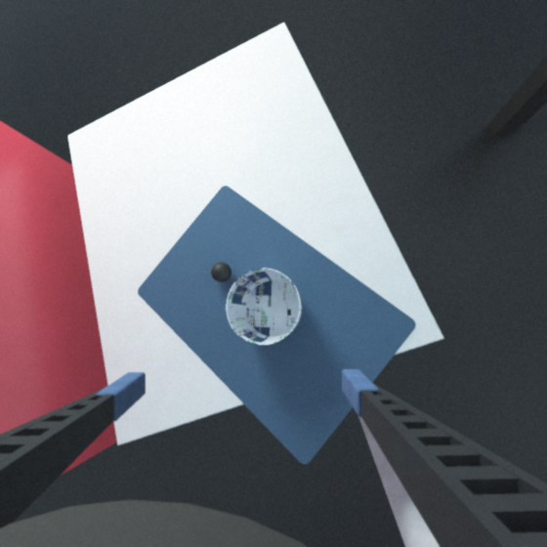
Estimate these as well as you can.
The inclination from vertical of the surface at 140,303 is 88°.
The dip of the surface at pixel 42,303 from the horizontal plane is 90°.
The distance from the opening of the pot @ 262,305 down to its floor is 0.087 metres.
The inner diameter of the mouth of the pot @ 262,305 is 0.129 metres.
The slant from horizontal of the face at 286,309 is 0°.
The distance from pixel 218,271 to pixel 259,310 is 0.117 metres.
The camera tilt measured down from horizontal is 74°.
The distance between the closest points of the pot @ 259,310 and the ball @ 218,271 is 0.048 metres.
